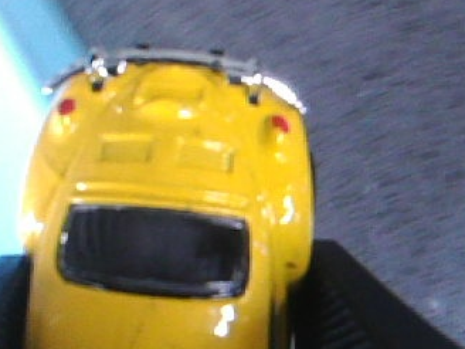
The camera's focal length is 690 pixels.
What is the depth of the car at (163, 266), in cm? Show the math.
Physical span ≈ 4.2 cm
Endpoints: (33, 266), (306, 266)
Span in the image = 306 − 33 = 273 px
Depth = focal length × physical span / span in the image = 690 × 4.2 / 273 = 10.6 cm
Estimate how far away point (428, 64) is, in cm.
28.5
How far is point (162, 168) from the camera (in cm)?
10.0
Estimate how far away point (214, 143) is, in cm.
10.3
